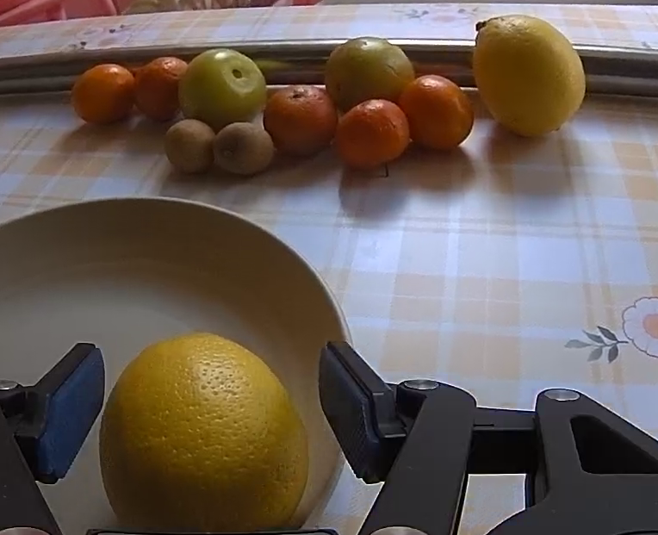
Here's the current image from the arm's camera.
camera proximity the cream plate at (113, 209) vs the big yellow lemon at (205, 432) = the big yellow lemon
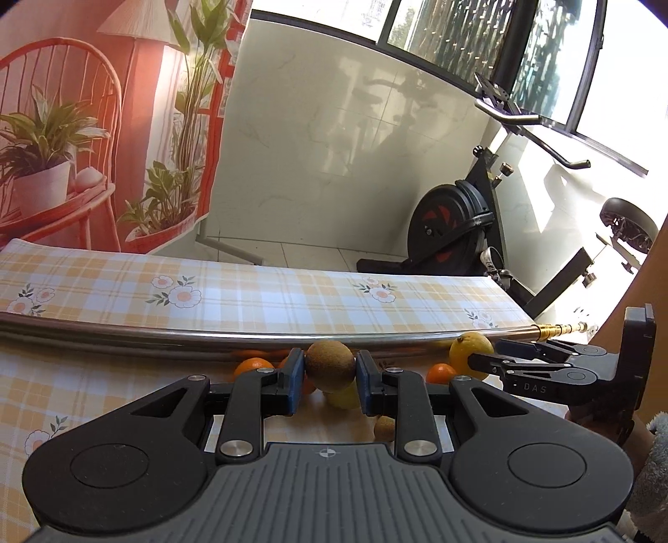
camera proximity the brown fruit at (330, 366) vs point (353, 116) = the brown fruit at (330, 366)
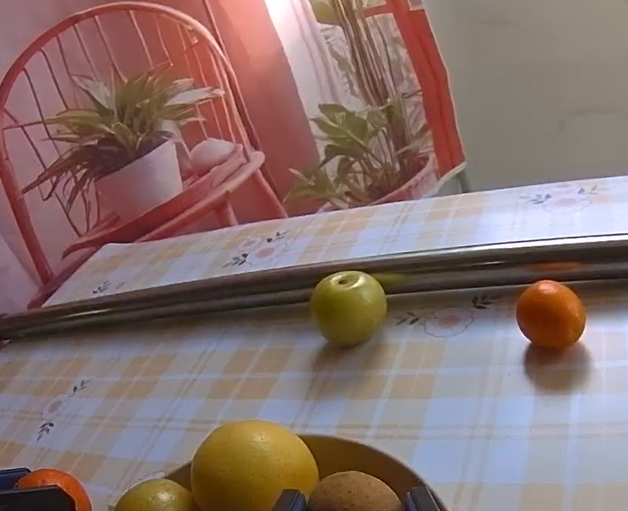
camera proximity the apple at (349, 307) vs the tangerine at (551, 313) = the tangerine
